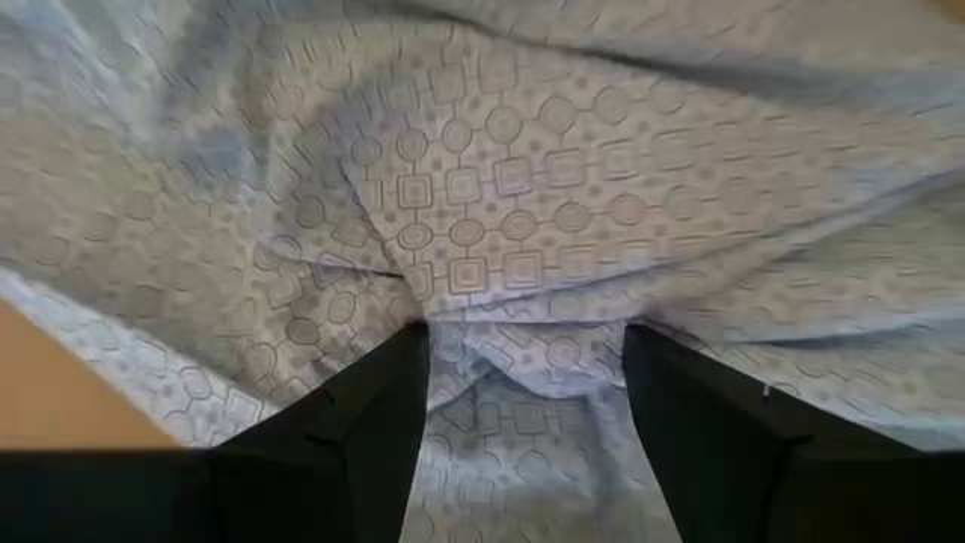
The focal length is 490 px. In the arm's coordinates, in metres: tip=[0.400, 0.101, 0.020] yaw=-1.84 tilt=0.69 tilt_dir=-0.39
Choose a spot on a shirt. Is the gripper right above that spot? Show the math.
Shirt: pixel (498, 198)
Spot straight below the gripper: (529, 356)
Error right in the picture ≈ -0.009 m
Error up in the picture ≈ 0.032 m
Picture right, in the arm's axes = (cos(yaw), sin(yaw)) = (cos(-1.84), sin(-1.84)) = (-0.266, -0.964)
Picture up, in the arm's axes = (-sin(yaw), cos(yaw)) = (0.964, -0.266)
Move = error right · picture right + error up · picture up = -0.009 · (-0.266, -0.964) + 0.032 · (0.964, -0.266) = (0.033, 0.000) m
New position = tip + move = (0.400, 0.101) + (0.033, 0.000) = (0.433, 0.101) m
Length of the move = √(0.033² + 0.000²) = 0.033 m
Lined up (within 0.02 m)? 0.033 ≥ 0.02, so no
